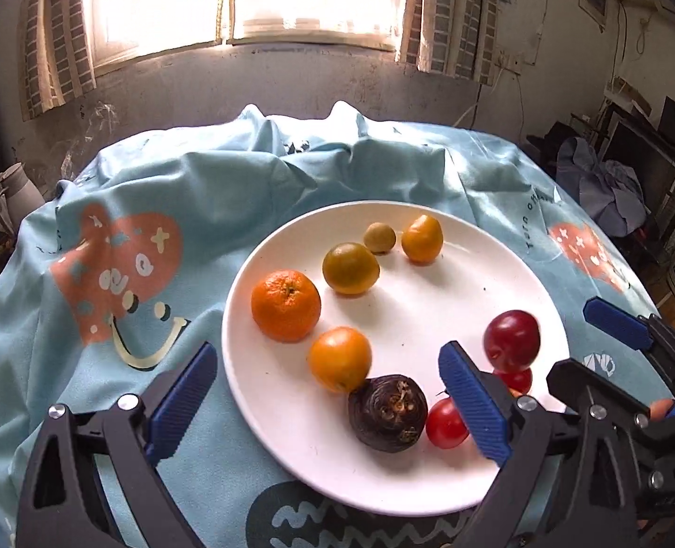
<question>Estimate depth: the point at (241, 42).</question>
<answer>60.6cm</answer>
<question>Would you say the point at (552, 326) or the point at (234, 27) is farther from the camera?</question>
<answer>the point at (234, 27)</answer>
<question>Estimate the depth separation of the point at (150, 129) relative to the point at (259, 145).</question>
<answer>37.7cm</answer>
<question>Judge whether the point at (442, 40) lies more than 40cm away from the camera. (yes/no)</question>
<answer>yes</answer>
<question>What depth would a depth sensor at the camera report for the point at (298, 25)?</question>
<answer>61.8cm</answer>
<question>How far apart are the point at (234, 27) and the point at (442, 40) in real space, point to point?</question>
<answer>59.4cm</answer>
